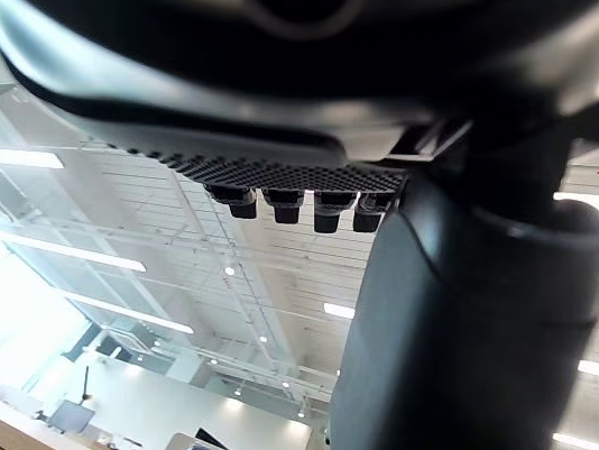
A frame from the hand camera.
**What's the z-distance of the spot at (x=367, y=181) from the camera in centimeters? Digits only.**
6.9

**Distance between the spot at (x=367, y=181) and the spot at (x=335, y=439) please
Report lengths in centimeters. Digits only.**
5.0

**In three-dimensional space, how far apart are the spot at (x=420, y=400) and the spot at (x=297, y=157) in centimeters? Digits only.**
4.1

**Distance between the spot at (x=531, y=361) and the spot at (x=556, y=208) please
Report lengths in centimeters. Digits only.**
2.1

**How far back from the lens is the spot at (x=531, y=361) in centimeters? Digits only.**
4.1

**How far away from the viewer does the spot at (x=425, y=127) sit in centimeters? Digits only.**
4.7

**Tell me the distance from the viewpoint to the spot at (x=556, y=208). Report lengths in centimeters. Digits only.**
4.4

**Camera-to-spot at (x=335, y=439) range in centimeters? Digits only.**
5.7

